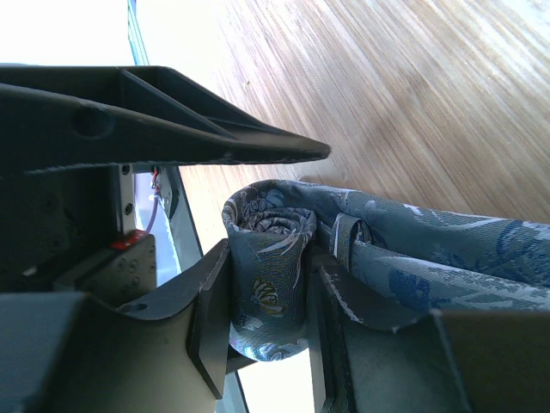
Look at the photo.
**Question:** Less than 200 millimetres from the camera: is that where the spot at pixel (273, 286) is?
**Answer:** Yes.

**Question:** the camera and the spot at pixel (453, 18) more than 57 millimetres apart?
**Answer:** Yes.

**Question:** Measure the spot at pixel (504, 302) to the spot at pixel (273, 286), straight line.
**Answer:** Best guess: 68 millimetres.

**Question:** What depth does the camera see the spot at pixel (279, 133) at?
**Answer:** About 124 millimetres.

